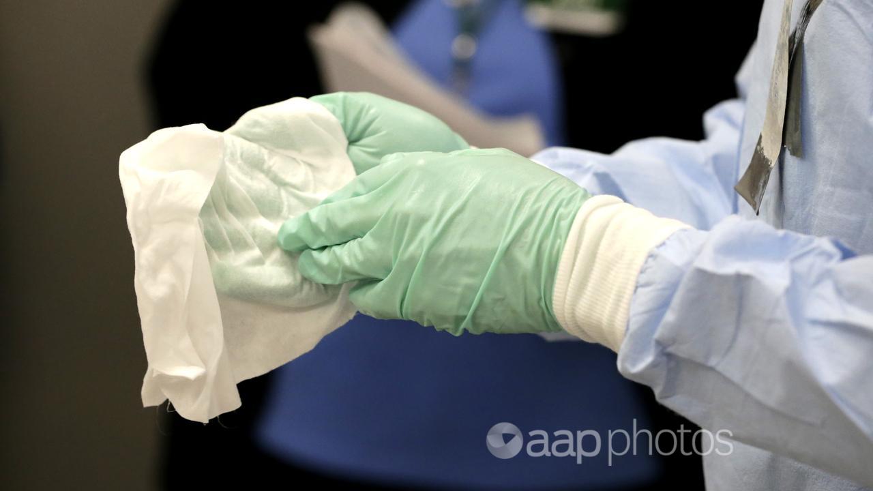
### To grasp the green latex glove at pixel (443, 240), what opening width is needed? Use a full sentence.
The physical width of the green latex glove at pixel (443, 240) comes out to 4.3 inches.

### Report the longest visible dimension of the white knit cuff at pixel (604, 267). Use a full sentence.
The true length of the white knit cuff at pixel (604, 267), not its pixel size, is 3.2 inches.

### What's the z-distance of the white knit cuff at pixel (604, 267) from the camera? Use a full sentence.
The white knit cuff at pixel (604, 267) sits 27.8 inches from the camera.

